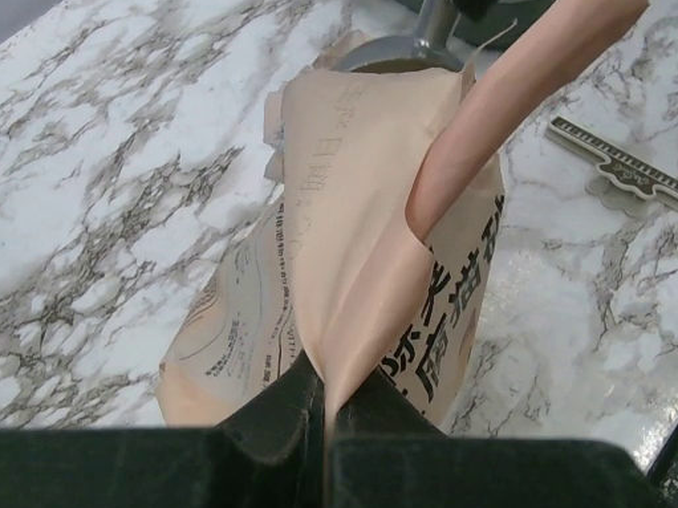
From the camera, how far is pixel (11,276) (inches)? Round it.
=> ~17 inches
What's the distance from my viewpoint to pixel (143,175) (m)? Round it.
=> ~0.45 metres
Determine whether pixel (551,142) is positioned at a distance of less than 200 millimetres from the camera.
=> no
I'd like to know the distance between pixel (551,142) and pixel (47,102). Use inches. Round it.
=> ~18 inches
